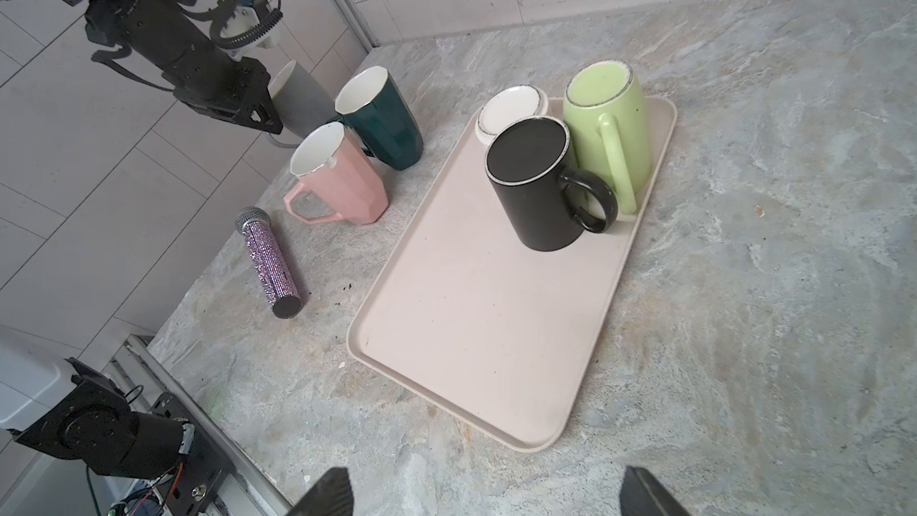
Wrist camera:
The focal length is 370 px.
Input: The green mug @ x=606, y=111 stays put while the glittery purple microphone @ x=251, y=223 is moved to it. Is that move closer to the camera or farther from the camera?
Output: closer
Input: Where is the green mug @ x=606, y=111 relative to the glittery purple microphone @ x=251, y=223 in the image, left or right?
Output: right
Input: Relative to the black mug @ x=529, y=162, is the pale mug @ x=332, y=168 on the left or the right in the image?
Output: left
